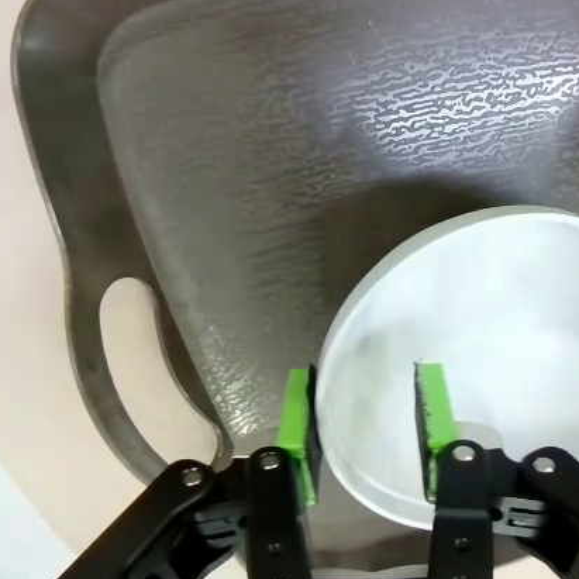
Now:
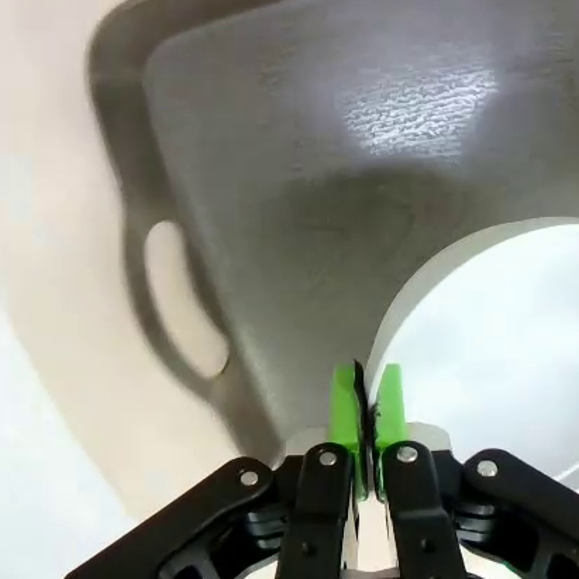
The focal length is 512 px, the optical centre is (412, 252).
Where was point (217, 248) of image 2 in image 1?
[200, 305]
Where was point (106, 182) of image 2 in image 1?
[52, 214]
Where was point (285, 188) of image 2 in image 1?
[291, 227]
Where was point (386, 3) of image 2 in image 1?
out of view
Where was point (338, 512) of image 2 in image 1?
on the gripper
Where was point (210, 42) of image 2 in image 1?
[188, 22]
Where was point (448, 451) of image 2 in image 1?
on the gripper
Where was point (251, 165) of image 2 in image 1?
[244, 195]
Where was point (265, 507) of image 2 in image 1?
on the gripper
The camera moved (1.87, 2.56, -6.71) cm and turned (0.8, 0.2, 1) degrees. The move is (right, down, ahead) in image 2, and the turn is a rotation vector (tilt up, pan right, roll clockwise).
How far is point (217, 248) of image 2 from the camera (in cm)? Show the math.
Match in image 1: (200, 305)
Lens distortion: too large to triangulate
Depth by eye ~ 24.6 cm
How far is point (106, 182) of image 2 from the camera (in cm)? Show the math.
Match in image 1: (52, 214)
Lens distortion: too large to triangulate
Depth by eye ~ 22.5 cm
